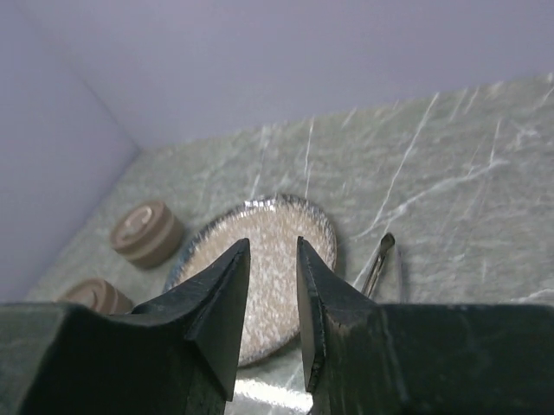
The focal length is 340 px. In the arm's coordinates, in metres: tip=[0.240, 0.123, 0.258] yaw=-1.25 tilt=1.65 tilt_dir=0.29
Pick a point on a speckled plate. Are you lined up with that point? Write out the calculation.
Speckled plate: at (272, 220)
Spot straight below the gripper: (392, 404)
Error right in the image ≈ -0.130 m
Error up in the image ≈ 0.272 m
Image right, in the arm's axes = (cos(yaw), sin(yaw)) = (cos(-1.25), sin(-1.25)) = (0.315, -0.949)
Image up, in the arm's axes = (-sin(yaw), cos(yaw)) = (0.949, 0.315)
Move = error right * image right + error up * image up = -0.130 * (0.315, -0.949) + 0.272 * (0.949, 0.315) = (0.217, 0.209) m
New position = tip + move = (0.240, 0.123) + (0.217, 0.209) = (0.457, 0.332) m
Length of the move = sqrt(0.217^2 + 0.209^2) = 0.301 m
Lined up (within 0.02 m)? 0.301 >= 0.02, so no
